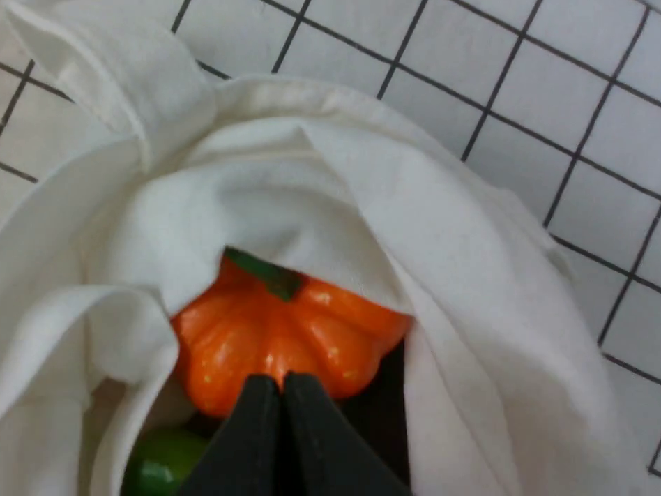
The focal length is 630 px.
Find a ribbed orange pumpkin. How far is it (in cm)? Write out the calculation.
Location: (272, 322)
Edge pixels: (176, 316), (366, 385)
Span in pixels = √((366 − 176)² + (385 − 316)²) = 202 px
Actual span ≈ 6.5 cm
Distance = focal length × actual span / span in pixels = 630 × 6.5 / 202 = 20.3 cm
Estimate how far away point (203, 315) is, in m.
0.203
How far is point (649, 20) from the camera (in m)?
0.305
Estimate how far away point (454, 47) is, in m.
0.292
